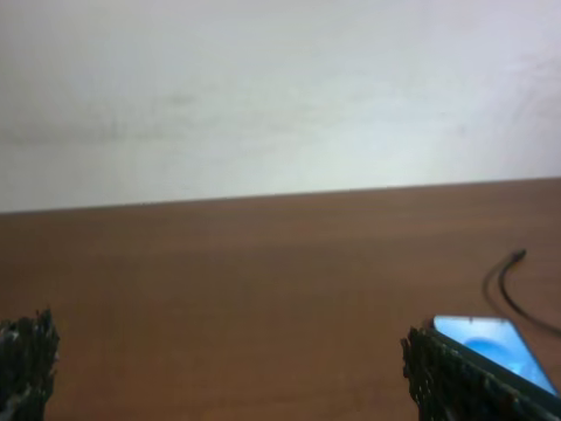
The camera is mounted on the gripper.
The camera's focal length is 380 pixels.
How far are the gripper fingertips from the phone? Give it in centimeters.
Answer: About 36.7 cm
